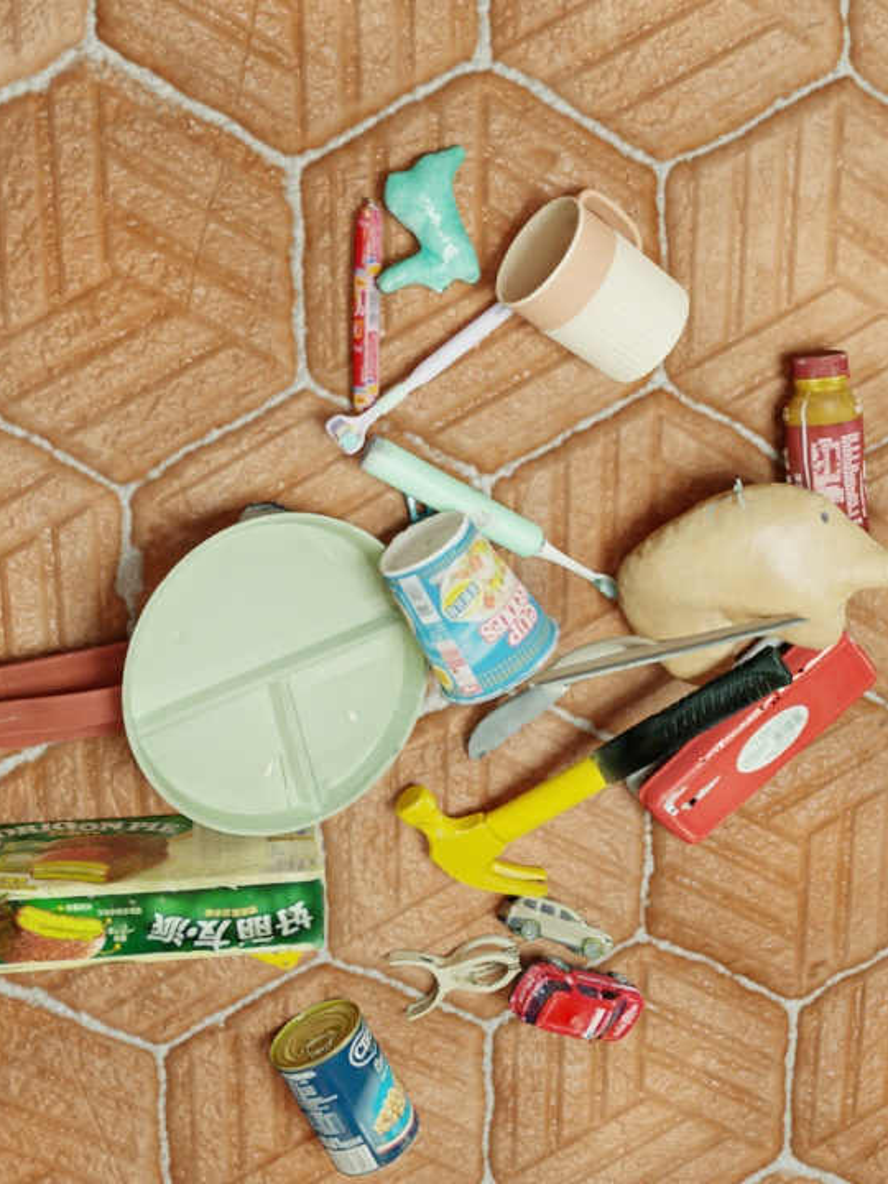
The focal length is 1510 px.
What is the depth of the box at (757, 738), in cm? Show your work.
Opposite edges: (660, 822), (857, 643)
Physical size ~ 20.2 cm
Apparent size = sqrt((857 - 660)**2 + (822 - 643)**2) = 266 px
Distance = focal length * physical size / apparent size = 1510 * 20.2 / 266 = 114.7 cm
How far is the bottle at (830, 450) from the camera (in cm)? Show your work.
Opposite edges: (841, 351), (851, 521)
Physical size ~ 12.3 cm
Apparent size = sqrt((851 - 841)**2 + (521 - 351)**2) = 170 px
Distance = focal length * physical size / apparent size = 1510 * 12.3 / 170 = 109.3 cm
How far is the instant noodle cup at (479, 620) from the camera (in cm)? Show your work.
Opposite edges: (426, 518), (513, 689)
Physical size ~ 13.3 cm
Apparent size = sqrt((513 - 426)**2 + (689 - 518)**2) = 192 px
Distance = focal length * physical size / apparent size = 1510 * 13.3 / 192 = 104.6 cm
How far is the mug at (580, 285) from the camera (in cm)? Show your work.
Opposite edges: (521, 228), (678, 340)
Physical size ~ 13.0 cm
Apparent size = sqrt((678 - 521)**2 + (340 - 228)**2) = 193 px
Distance = focal length * physical size / apparent size = 1510 * 13.0 / 193 = 101.7 cm
